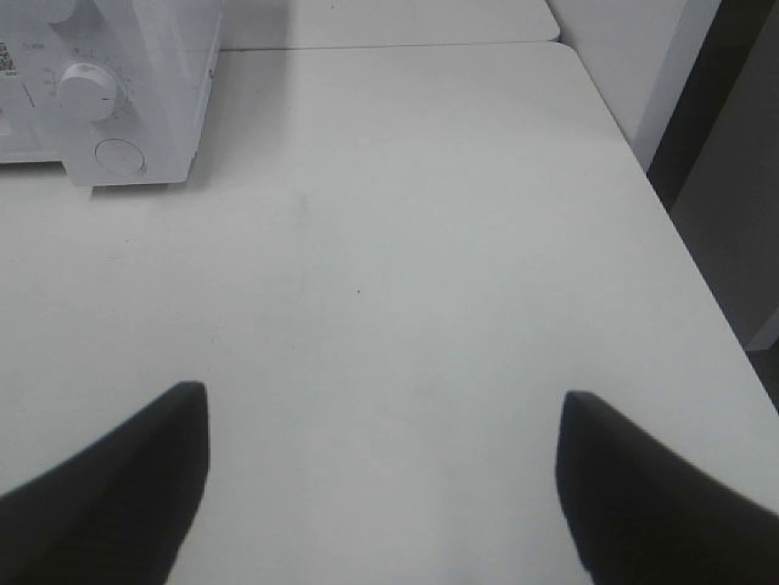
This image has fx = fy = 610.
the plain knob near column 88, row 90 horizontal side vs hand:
Left.
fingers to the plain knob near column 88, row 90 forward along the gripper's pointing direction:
0.335 meters.
